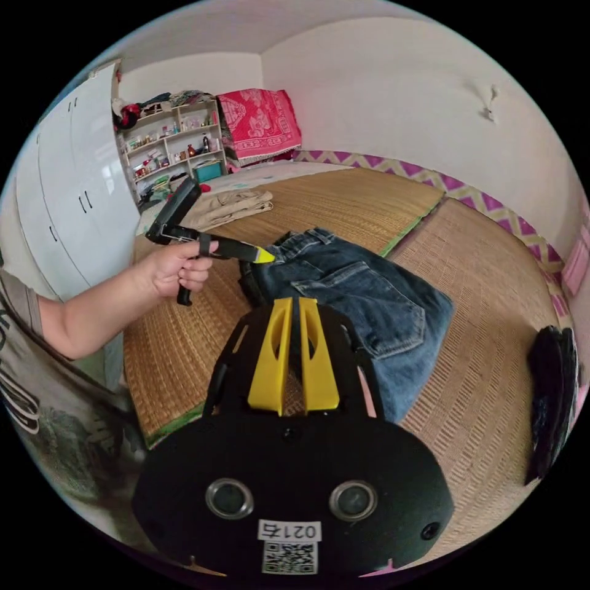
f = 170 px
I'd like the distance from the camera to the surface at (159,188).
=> about 1.64 m
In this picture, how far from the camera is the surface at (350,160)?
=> about 1.72 m
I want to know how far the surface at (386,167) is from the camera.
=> about 1.47 m
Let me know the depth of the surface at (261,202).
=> about 0.72 m
